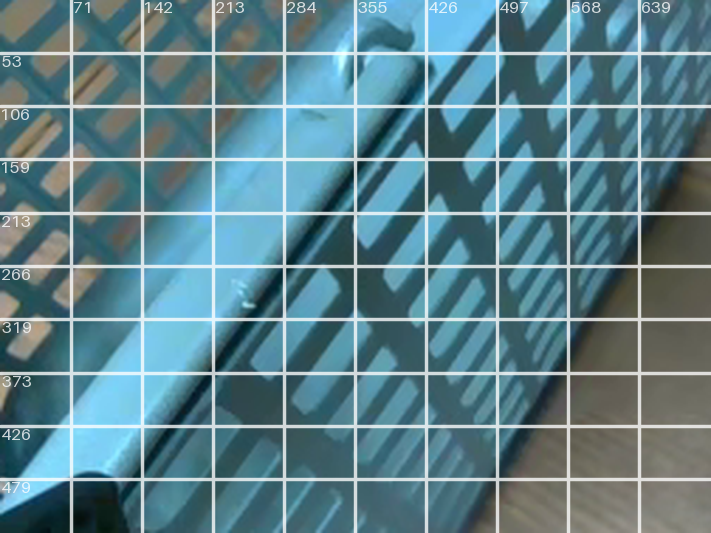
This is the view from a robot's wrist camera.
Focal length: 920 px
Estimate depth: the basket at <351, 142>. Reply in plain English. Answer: Somewhere near 0.168 metres.
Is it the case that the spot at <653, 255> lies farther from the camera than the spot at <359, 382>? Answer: Yep.
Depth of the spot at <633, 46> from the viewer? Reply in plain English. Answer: Maybe 0.292 metres.
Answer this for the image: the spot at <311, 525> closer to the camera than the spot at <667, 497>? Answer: Yep.
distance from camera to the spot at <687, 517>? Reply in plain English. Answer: The camera is 0.373 metres from the spot at <687, 517>.
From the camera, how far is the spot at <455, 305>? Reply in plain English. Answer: The depth is 0.266 metres.
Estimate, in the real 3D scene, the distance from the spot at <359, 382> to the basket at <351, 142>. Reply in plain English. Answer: My estimate is 0.089 metres.
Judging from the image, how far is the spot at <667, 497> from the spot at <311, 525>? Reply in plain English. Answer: Straight line: 0.192 metres.
